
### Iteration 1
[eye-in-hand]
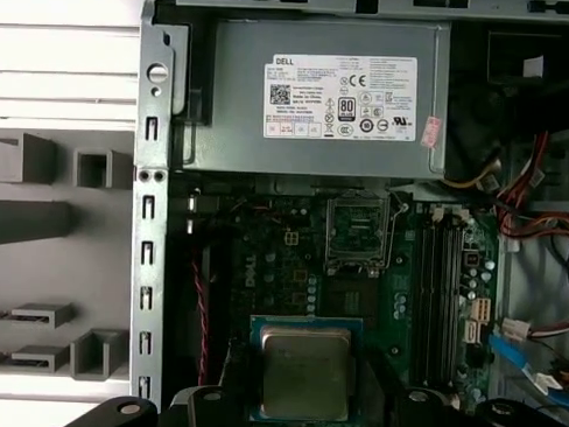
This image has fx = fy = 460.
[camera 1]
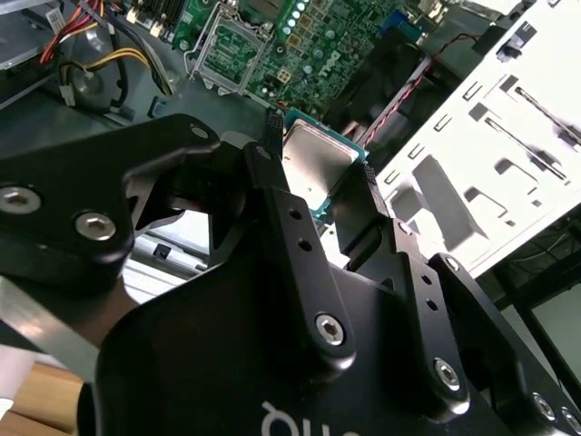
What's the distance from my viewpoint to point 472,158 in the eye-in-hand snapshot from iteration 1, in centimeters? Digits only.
38.5
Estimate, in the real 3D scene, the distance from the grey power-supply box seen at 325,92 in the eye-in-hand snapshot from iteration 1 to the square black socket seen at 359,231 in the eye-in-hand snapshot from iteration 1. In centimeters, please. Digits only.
16.5

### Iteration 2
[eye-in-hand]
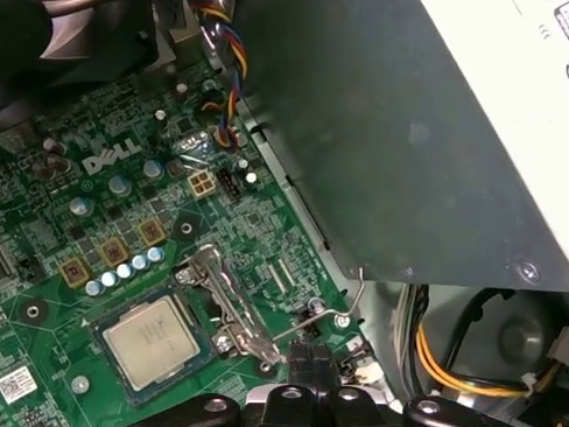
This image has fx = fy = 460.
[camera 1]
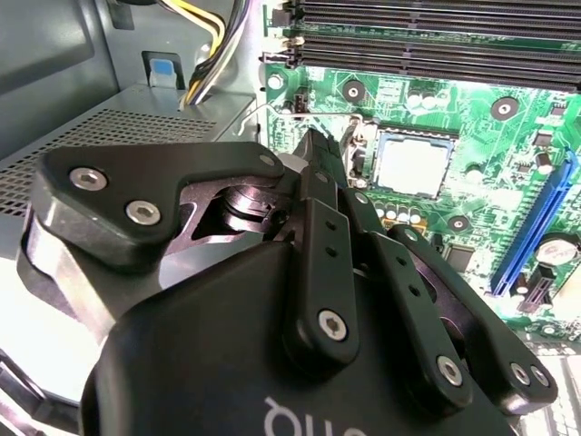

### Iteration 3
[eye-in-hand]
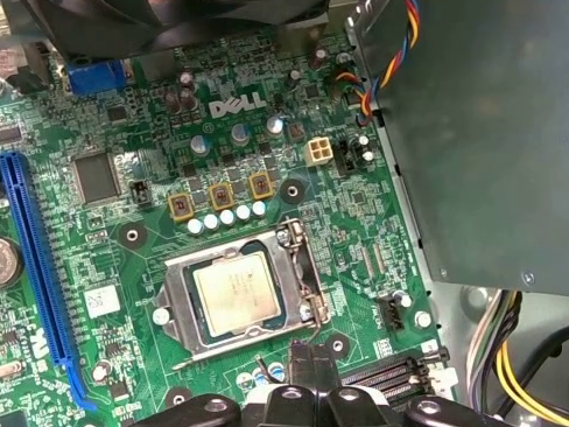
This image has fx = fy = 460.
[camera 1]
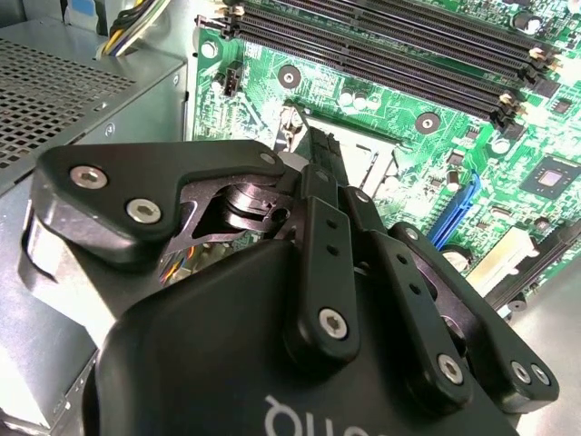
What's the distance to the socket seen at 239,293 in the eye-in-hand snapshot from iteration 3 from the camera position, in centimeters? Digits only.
20.3
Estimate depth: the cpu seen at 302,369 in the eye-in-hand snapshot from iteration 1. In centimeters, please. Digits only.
15.7
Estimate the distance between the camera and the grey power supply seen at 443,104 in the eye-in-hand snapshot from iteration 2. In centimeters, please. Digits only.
10.5
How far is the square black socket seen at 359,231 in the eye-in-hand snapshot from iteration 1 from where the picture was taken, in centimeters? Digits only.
37.6
